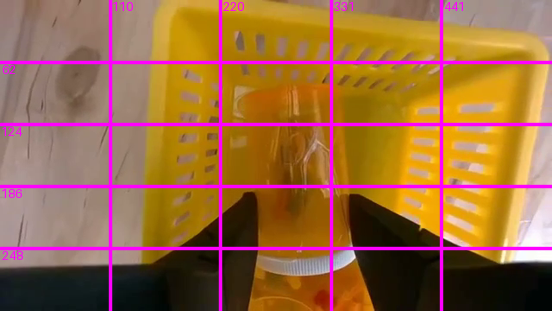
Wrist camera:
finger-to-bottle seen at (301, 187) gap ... 1.1cm
